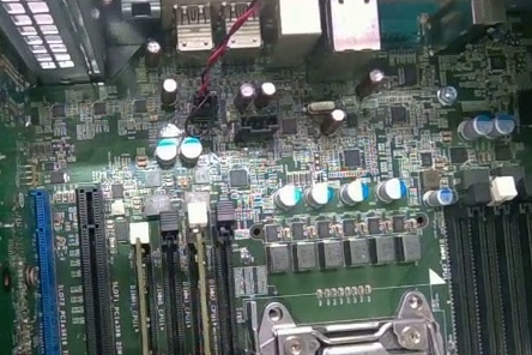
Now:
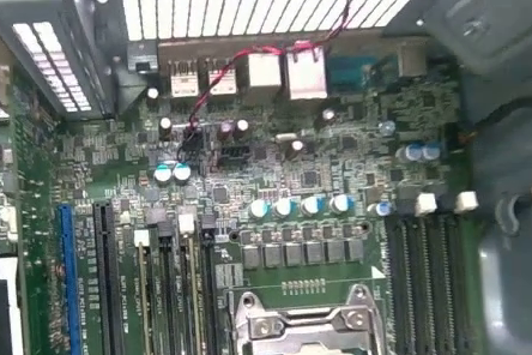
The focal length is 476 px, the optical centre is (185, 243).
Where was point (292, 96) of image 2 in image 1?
[337, 48]
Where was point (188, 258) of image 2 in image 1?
[197, 259]
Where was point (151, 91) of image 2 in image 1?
[151, 45]
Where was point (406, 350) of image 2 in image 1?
out of view
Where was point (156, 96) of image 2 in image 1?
[157, 51]
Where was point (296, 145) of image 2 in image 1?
[336, 115]
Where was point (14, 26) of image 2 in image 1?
out of view
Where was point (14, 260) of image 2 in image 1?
out of view
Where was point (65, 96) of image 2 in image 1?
[38, 44]
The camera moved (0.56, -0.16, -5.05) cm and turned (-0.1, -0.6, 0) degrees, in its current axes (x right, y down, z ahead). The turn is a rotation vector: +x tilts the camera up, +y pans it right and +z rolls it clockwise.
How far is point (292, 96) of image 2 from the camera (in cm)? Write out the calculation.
Same point in image 1: (337, 48)
Lens distortion: small
Without the rotation = (337, 48) rotated by (0.1, 0.6, 0) degrees = (343, 46)
Parallax in x = 343 - 292 = 51 px
Pixels from centre = 343 - 185 = 158 px
Depth = (focal length × move right - pixels from centre × move ahead) / parallax = (476 × 0.56 - 158 × (-5.05)) / 51 = (266.56 - (-797.9)) / 51 = 1064.46 / 51 = 20.9 cm
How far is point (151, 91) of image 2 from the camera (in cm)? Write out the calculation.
Same point in image 1: (151, 45)
Lens distortion: small
Without the rotation = (151, 45) rotated by (0.1, 0.6, 0) degrees = (156, 44)
Parallax in y = 44 - 91 = -47 px
Pixels from centre = 44 - 243 = -199 px
Depth = (focal length × move down - pixels from centre × move ahead) / parallax = (476 × (-0.16) - (-199) × (-5.05)) / (-47) = (-76.16 - 1004.95) / (-47) = -1081.11 / (-47) = 23.0 cm
